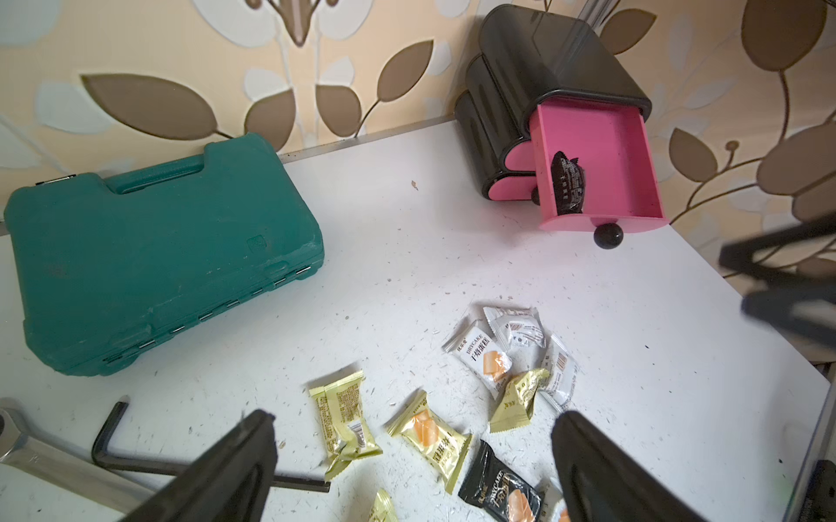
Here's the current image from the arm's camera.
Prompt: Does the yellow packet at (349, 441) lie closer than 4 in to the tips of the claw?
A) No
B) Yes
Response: A

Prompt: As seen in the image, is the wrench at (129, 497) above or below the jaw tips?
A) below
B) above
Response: A

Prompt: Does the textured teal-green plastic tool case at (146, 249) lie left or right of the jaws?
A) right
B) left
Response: B

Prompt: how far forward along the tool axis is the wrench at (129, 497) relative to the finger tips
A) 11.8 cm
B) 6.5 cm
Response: B

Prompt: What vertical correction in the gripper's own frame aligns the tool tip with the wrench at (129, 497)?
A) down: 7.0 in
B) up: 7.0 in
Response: A

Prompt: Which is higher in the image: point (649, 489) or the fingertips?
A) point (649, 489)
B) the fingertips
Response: B

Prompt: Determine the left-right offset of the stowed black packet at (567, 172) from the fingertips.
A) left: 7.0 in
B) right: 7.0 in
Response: B

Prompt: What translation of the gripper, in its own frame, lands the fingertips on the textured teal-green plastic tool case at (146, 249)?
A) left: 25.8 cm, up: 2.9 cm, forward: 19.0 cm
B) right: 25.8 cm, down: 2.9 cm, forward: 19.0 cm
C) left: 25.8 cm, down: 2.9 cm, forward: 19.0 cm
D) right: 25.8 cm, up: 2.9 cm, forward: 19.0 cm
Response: C

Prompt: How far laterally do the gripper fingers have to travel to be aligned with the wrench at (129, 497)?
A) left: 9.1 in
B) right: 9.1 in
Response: A

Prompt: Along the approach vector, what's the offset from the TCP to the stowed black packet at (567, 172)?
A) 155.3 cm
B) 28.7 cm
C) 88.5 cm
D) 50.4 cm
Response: B

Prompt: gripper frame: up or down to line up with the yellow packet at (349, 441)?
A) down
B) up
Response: A

